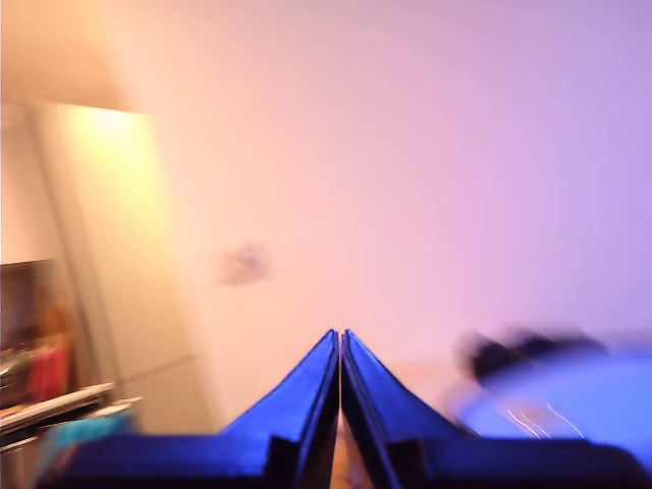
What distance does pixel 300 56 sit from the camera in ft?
2.92

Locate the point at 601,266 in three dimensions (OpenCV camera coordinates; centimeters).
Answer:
(40.7, 3.3, 70.5)

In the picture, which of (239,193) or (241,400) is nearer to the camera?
(239,193)

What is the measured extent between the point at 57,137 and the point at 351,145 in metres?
1.72

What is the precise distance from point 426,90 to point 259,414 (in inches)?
30.95

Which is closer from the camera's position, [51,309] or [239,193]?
[239,193]

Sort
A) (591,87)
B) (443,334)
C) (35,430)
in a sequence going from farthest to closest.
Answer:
(35,430)
(443,334)
(591,87)

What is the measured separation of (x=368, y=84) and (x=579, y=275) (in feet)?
1.57

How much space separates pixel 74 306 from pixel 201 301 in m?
1.12

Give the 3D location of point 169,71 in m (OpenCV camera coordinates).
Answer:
(-0.367, -0.391, 1.051)

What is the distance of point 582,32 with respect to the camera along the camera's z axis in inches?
26.08

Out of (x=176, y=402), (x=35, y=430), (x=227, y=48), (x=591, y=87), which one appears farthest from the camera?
(x=176, y=402)

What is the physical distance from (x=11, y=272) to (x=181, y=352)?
88.8 centimetres

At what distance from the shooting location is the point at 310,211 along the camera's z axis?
96.8 cm

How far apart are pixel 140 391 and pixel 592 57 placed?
6.560 feet

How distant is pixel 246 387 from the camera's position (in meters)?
1.18

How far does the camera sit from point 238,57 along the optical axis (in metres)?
0.95

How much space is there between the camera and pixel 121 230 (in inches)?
80.00

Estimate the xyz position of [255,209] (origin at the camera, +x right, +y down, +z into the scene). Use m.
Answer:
(-0.173, -0.080, 1.037)

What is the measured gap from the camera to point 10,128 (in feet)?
6.65

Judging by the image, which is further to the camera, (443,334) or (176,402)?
(176,402)

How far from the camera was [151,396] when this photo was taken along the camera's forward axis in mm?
1988

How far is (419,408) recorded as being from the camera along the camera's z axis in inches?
3.45
